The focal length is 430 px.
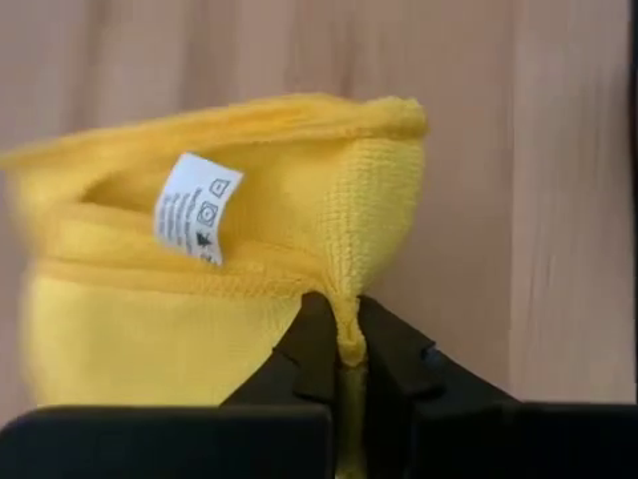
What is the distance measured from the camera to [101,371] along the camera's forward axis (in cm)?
11.7

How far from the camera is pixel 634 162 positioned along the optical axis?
172mm

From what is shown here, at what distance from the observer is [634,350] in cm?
16.4

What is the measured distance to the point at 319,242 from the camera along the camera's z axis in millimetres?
97

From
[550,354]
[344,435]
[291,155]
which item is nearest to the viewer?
[344,435]

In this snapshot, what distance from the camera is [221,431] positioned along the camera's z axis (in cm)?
3.4

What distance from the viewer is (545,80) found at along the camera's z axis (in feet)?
0.592

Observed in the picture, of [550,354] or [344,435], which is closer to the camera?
[344,435]

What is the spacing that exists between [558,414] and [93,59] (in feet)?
0.709

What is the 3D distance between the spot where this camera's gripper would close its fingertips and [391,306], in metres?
0.063

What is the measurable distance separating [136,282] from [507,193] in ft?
0.460

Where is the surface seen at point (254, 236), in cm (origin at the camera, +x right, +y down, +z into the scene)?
(-1.7, -0.1, 10.9)

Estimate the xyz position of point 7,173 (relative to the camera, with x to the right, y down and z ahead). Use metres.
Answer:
(-0.137, -0.029, 0.180)

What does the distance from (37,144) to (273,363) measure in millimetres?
174

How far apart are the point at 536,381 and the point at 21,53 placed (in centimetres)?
25.8

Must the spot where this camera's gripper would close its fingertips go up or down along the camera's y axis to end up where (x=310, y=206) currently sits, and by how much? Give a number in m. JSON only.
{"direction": "up", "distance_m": 0.028}

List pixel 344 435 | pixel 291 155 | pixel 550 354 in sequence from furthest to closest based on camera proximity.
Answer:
1. pixel 550 354
2. pixel 291 155
3. pixel 344 435

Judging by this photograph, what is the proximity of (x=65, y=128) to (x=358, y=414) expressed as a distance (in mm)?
176

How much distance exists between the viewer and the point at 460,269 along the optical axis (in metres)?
0.169

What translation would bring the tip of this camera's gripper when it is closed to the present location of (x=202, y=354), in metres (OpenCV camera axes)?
(-0.035, 0.010, 0.002)

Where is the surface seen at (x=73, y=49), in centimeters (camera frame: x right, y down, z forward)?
(-11.1, -8.6, 18.8)

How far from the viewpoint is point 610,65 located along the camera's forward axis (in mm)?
181

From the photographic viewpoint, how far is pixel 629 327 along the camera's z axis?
16.5 cm

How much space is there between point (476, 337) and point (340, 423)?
102 mm

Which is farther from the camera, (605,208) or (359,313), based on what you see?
(605,208)

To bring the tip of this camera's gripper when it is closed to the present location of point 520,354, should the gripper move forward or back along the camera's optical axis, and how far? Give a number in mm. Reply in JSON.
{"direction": "forward", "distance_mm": 55}
